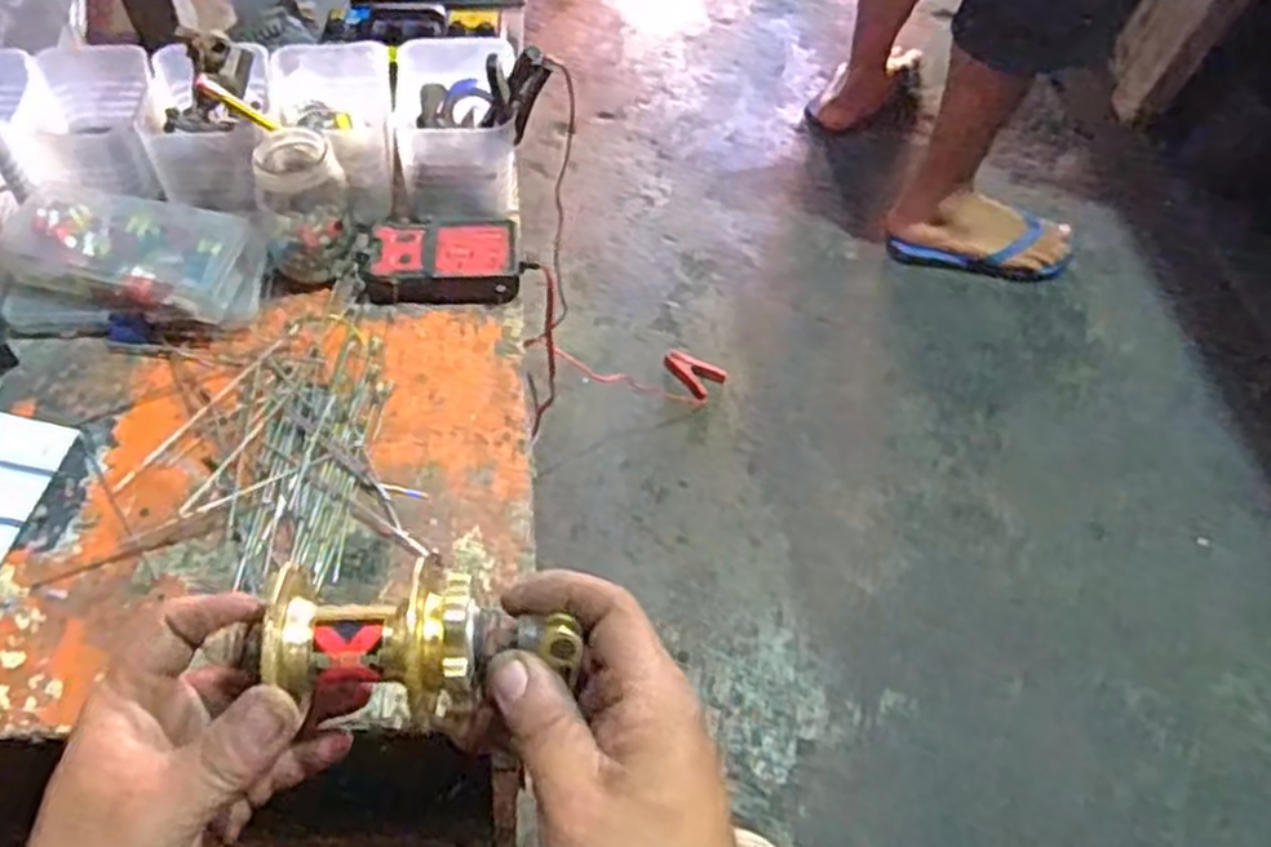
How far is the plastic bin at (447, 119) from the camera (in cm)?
73.2
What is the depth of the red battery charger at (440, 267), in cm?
70.1
